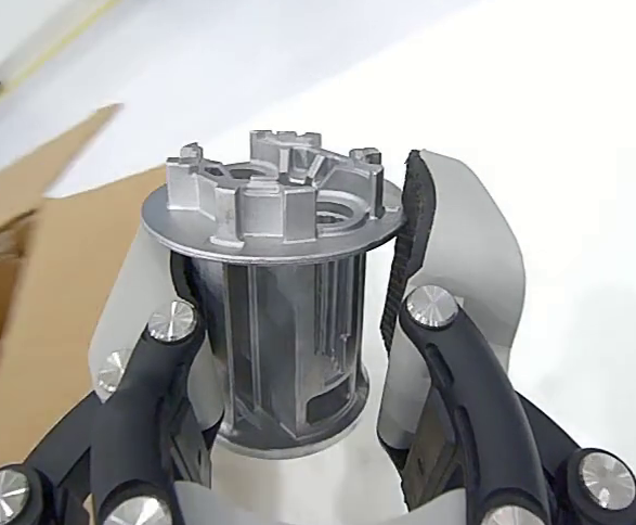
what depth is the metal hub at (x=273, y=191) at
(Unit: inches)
Approximately 3.6 inches.
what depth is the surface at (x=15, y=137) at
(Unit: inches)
Approximately 114.4 inches.
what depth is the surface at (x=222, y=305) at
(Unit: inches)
Approximately 3.9 inches.
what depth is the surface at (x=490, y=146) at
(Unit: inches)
Approximately 13.3 inches.
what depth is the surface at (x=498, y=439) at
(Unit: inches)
Approximately 2.8 inches.
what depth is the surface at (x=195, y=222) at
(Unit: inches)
Approximately 4.0 inches.
